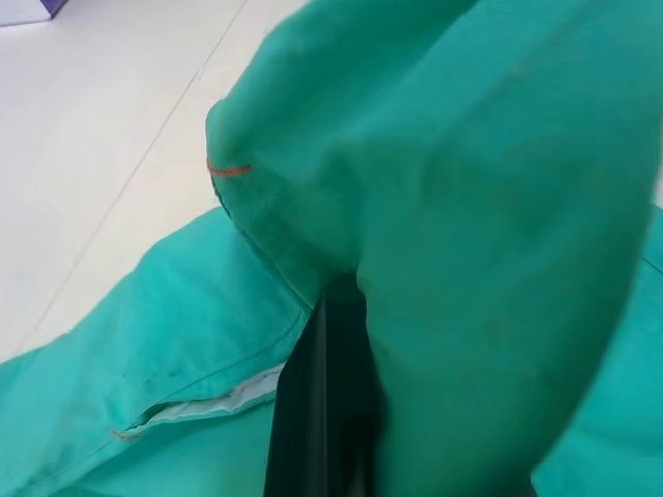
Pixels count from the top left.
the spot at pixel (362, 325) camera range: 3 in
the spot at pixel (59, 314) depth estimate: 9 in
the spot at pixel (22, 310) distance from the spot at pixel (137, 141): 6 in
closer to camera (the spot at pixel (282, 427) vs the spot at pixel (137, 141)): The spot at pixel (282, 427)
